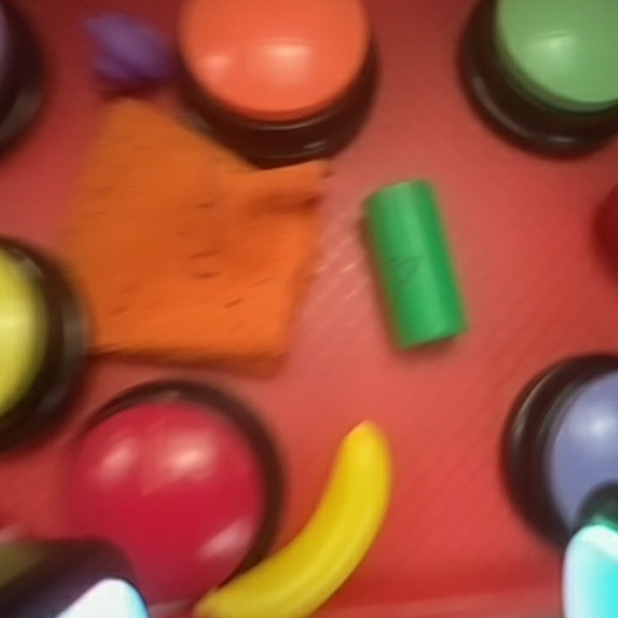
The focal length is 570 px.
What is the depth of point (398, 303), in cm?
22.3
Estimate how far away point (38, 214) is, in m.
0.231
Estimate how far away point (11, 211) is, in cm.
23.0
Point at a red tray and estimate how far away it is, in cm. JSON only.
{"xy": [456, 567], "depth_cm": 23.7}
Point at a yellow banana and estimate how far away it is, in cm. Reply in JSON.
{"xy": [266, 601], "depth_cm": 20.8}
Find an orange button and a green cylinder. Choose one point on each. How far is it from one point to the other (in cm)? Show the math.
Orange button: pixel (274, 24), depth ≈ 21.2 cm
Green cylinder: pixel (411, 250), depth ≈ 21.9 cm
Offset in the image plane ≈ 10.2 cm
Depth offset = 21.9 − 21.2 = 0.7 cm
Straight-line distance = √(offset in the image plane² + depth offset²) = √(10.2² + 0.7²) = 10.2 cm
